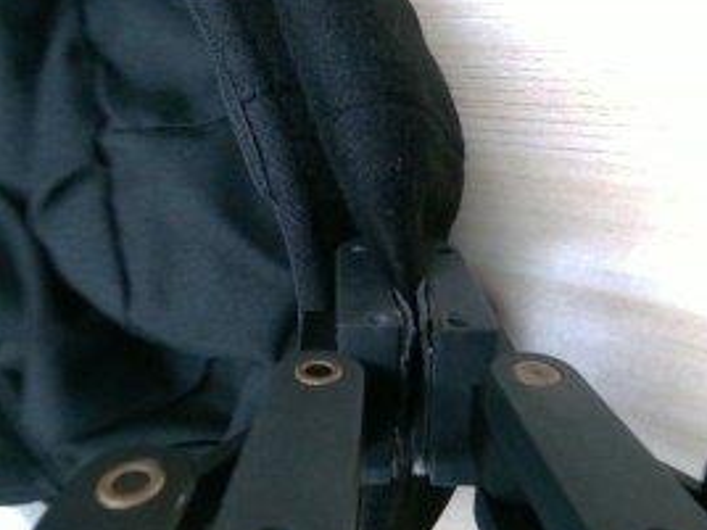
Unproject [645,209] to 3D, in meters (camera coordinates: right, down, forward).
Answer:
(0.064, -0.012, 0.126)

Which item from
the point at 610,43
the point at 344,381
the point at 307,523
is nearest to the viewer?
the point at 307,523

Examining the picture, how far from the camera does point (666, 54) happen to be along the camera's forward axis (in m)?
0.117

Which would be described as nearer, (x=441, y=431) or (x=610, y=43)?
(x=441, y=431)

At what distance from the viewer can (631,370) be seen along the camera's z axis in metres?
0.137

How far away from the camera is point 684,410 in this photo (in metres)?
0.134

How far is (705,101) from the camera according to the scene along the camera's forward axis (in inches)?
4.56

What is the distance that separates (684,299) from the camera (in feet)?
0.418

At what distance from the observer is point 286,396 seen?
69 mm

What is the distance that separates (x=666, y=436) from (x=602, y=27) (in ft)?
0.312

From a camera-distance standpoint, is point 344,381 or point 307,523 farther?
point 344,381

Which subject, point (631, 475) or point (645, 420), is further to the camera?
point (645, 420)

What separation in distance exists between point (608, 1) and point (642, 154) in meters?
0.033

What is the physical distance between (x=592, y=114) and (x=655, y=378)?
6.3 cm

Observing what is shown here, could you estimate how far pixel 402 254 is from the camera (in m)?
0.093

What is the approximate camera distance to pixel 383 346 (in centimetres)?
8.1

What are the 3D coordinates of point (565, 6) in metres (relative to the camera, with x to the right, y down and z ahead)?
(0.046, -0.056, 0.123)

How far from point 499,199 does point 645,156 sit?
3.3 cm

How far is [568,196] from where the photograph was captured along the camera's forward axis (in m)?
0.133

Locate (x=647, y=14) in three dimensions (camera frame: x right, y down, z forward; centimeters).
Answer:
(6.1, -5.2, 11.7)

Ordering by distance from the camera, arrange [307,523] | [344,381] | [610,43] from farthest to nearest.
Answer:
[610,43], [344,381], [307,523]

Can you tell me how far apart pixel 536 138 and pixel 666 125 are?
0.087 ft

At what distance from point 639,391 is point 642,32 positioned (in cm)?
8.1
